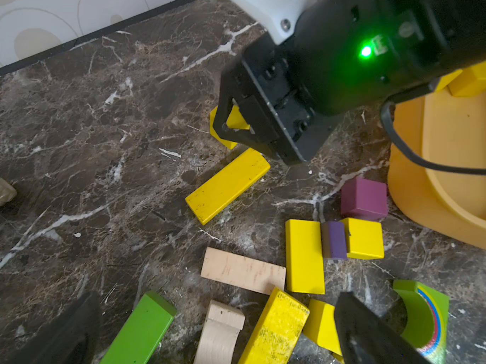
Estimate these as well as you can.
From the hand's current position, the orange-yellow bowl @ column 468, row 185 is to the right.
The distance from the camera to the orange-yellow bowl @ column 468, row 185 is 261 millimetres.
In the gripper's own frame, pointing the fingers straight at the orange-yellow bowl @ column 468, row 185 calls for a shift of 276 millimetres to the right and 44 millimetres down.
